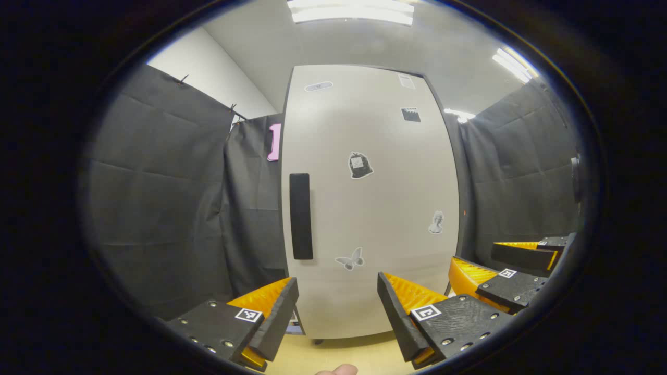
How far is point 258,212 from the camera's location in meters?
0.968

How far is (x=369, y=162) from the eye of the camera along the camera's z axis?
0.689 feet

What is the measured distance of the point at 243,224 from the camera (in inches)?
37.03

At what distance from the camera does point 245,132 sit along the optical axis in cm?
115.0

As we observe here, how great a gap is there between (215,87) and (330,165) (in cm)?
205.3

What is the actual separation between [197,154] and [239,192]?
436 millimetres

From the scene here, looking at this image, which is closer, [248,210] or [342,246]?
[342,246]

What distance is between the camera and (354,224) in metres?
0.203

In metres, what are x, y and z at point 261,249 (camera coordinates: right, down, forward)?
(-0.440, 0.421, 0.908)

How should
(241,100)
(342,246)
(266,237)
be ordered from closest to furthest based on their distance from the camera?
(342,246) < (266,237) < (241,100)

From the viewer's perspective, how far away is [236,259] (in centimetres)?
87.9

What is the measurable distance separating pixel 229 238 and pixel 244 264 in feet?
0.735

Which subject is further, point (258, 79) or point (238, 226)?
point (258, 79)

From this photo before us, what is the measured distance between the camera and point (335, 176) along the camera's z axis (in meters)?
0.208

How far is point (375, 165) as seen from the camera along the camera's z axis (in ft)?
0.688

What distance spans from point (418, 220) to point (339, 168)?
13.4cm

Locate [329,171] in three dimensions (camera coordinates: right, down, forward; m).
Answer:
(-0.005, -0.026, 0.208)

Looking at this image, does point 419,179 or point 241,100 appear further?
point 241,100

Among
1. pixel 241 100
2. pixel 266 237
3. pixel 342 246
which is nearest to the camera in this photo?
pixel 342 246

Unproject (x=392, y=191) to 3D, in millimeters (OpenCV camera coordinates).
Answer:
(78, 3, 208)

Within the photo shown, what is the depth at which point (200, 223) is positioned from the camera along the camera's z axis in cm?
76.0

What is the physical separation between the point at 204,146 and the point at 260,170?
0.483 m

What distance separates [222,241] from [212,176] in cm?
50.5
